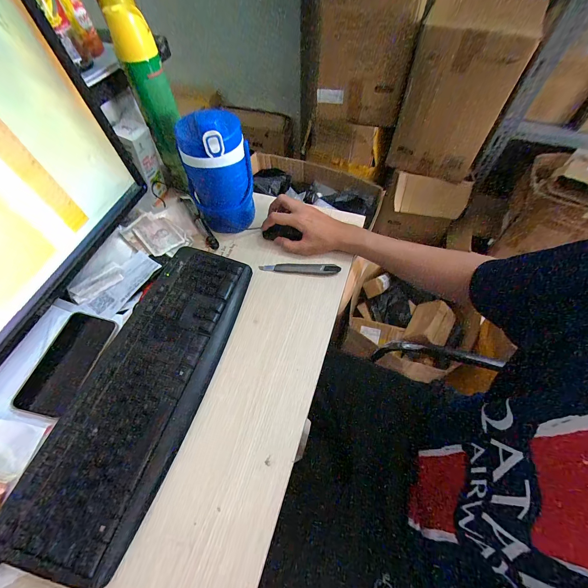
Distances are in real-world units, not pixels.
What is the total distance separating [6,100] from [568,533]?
72.2cm

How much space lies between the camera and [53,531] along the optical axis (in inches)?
12.18

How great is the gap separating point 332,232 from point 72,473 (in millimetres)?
514

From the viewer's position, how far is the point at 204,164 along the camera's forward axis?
1.500 feet

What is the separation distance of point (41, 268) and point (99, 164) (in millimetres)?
183

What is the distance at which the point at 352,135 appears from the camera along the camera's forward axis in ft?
3.77

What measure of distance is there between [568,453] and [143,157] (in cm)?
73.0

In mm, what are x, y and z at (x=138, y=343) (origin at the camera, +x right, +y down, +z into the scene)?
(-236, 76, 430)

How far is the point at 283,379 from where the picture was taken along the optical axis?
442mm

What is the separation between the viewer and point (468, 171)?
3.644 ft

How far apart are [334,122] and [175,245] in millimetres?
813

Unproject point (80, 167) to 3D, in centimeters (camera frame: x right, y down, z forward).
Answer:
(-32.4, -19.1, 42.8)

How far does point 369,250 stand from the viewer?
21.42 inches

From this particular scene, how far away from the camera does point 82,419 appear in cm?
37.2

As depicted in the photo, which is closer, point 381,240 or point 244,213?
point 381,240

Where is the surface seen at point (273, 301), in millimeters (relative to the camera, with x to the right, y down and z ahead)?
(-37, 14, 512)

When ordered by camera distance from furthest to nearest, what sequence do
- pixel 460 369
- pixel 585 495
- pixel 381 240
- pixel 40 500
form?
pixel 460 369 → pixel 381 240 → pixel 40 500 → pixel 585 495

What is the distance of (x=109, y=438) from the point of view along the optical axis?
0.36m

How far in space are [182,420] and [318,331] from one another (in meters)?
0.24

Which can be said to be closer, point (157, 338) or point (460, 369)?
point (157, 338)

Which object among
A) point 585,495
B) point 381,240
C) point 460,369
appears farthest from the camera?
point 460,369

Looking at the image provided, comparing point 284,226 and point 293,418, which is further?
point 284,226

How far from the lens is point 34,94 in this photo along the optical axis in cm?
35.8
